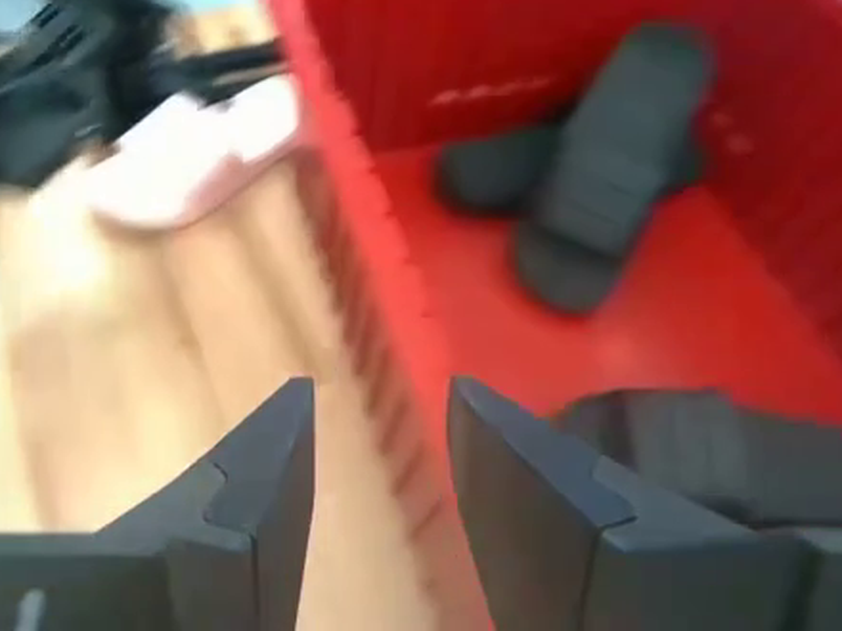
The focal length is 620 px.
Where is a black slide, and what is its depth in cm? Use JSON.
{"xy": [599, 190], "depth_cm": 49.0}
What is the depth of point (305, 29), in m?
0.405
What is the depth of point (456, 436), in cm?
10.1
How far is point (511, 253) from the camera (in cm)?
54.7
